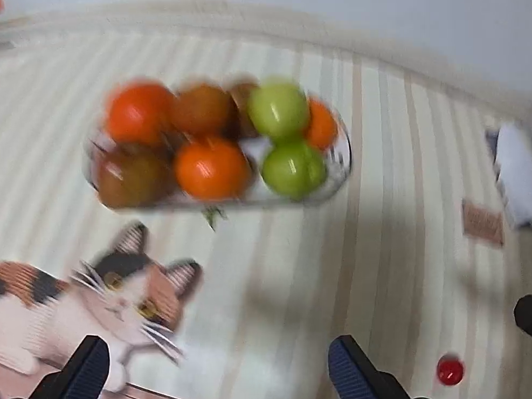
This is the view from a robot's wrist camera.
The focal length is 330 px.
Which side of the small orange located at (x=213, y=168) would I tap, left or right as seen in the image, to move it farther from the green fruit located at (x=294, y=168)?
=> right
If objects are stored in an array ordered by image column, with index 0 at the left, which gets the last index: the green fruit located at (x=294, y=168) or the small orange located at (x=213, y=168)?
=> the green fruit
